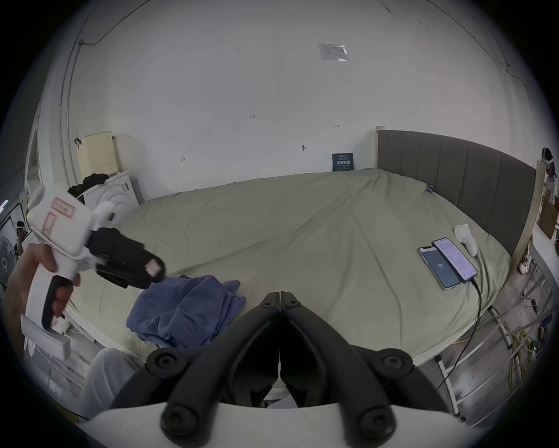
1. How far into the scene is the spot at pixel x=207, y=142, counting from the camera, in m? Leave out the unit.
1.10
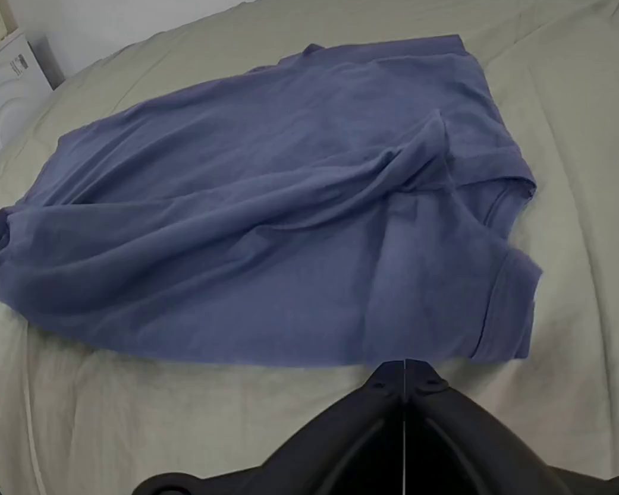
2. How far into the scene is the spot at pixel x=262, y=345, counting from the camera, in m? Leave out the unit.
0.18
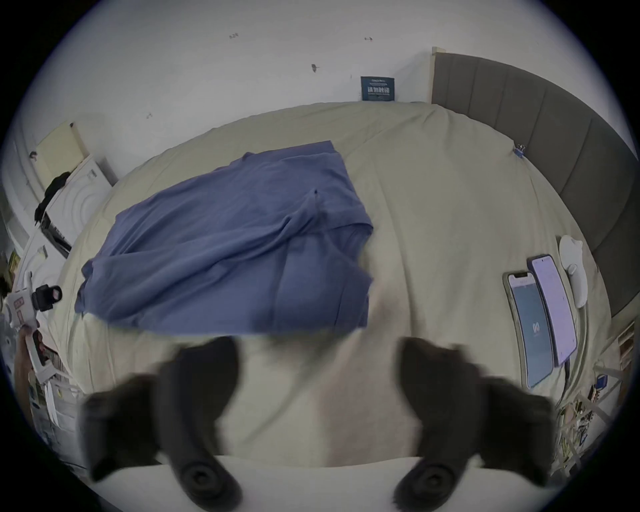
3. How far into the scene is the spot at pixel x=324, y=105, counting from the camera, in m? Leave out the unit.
0.61
